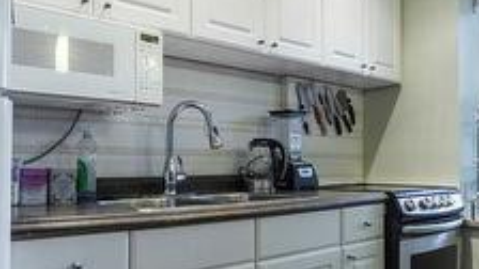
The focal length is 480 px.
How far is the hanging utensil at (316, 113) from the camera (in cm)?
293.6
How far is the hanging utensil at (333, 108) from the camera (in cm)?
302.9
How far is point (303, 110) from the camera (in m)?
2.826
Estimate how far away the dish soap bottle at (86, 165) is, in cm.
188.6
